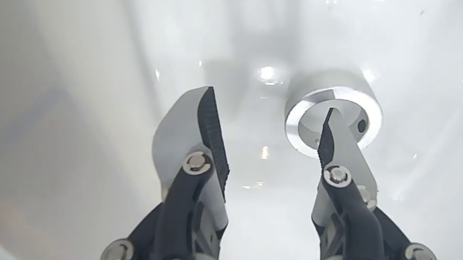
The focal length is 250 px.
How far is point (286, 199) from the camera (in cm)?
19.6
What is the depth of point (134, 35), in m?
0.121
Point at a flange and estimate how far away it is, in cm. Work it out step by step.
Pixel: (343, 90)
Endpoints: (285, 121), (377, 102)
Span in the image = √((377 − 285)² + (121 − 102)²) = 94 px
Physical span ≈ 4.5 cm
Depth = focal length × physical span ÷ span in the image = 250 × 4.5 ÷ 94 = 12.0 cm
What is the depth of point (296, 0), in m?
0.106
